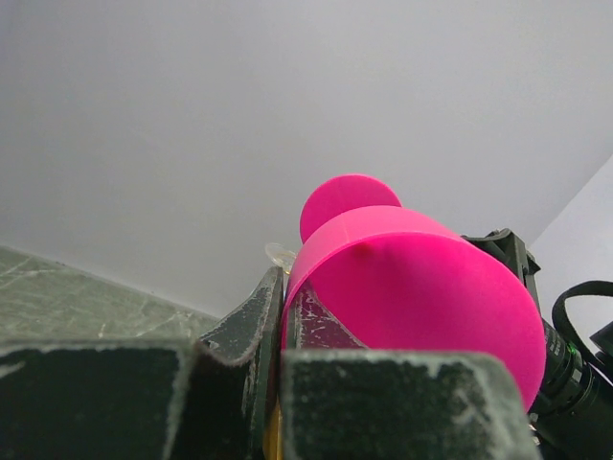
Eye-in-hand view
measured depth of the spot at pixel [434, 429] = 3.4 centimetres
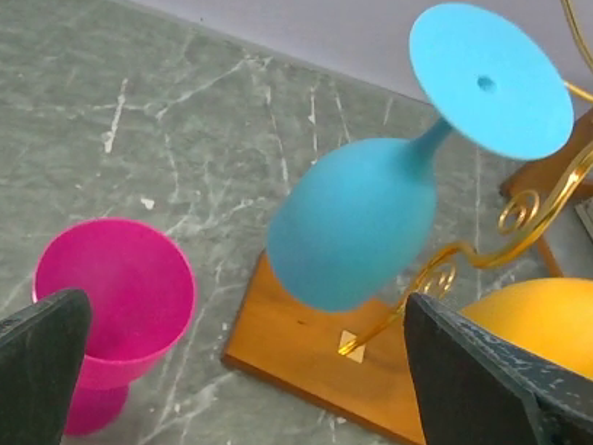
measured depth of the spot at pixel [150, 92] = 59.8 centimetres
